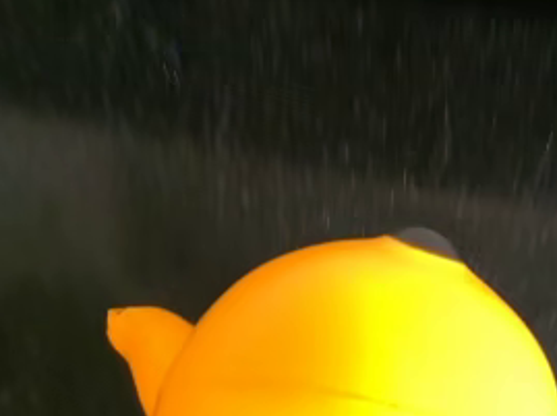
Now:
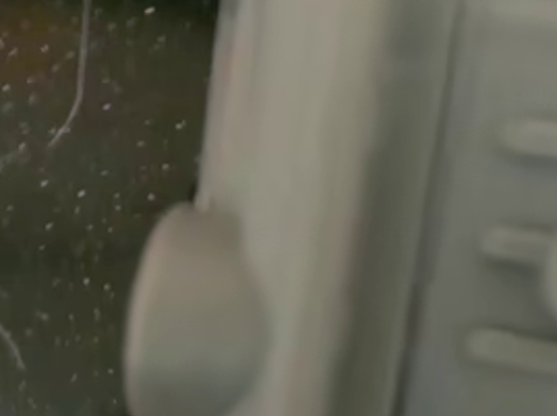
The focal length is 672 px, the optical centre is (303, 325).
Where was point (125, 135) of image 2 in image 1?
out of view
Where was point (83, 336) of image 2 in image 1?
out of view
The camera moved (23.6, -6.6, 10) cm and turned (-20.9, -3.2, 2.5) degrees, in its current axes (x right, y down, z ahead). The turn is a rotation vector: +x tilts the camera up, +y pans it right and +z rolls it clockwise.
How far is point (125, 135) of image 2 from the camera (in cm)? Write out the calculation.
Same point in image 1: out of view, so can't triangulate
Depth by eye ≈ 10.1 cm
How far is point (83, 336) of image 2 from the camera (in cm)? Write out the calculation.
Same point in image 1: out of view, so can't triangulate
Depth by eye ≈ 10.6 cm
